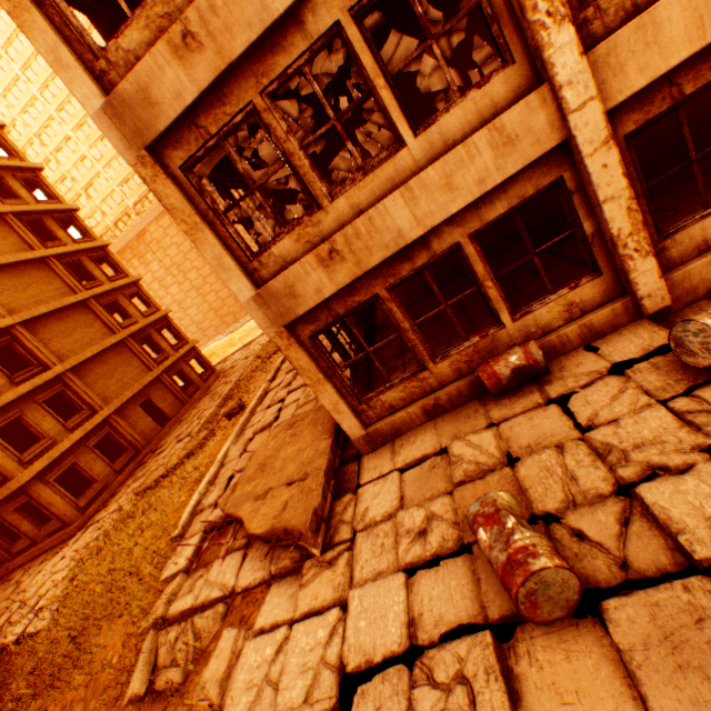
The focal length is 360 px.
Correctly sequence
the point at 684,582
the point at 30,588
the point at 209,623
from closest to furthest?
the point at 684,582 < the point at 209,623 < the point at 30,588

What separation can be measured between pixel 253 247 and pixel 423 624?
5149 centimetres

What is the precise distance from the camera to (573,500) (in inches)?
143

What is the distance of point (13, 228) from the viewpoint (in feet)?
67.5

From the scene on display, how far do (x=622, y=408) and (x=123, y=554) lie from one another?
419 inches

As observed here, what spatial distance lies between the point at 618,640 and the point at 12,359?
2556 cm

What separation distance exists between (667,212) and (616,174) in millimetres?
3075

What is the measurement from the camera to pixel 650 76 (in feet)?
13.5

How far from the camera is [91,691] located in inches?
260

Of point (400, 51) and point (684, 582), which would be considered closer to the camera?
point (684, 582)

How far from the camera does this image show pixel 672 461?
11.1 feet

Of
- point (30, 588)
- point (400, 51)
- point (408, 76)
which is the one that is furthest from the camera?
point (30, 588)

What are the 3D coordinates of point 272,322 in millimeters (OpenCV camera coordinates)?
(-1325, -525, 5691)

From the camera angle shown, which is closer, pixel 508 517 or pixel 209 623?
pixel 508 517

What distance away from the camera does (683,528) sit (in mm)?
2865

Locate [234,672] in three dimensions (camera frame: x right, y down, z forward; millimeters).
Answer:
(-1518, 3994, 4477)

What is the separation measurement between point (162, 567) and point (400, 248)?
8.38m

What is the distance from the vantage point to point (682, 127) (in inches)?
175

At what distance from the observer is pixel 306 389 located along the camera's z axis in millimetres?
11688

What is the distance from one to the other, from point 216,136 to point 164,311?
2598cm

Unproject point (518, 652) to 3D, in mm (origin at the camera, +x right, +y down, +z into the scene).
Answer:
(1339, 2444, 2924)

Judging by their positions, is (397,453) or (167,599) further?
(167,599)

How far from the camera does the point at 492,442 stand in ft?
15.8
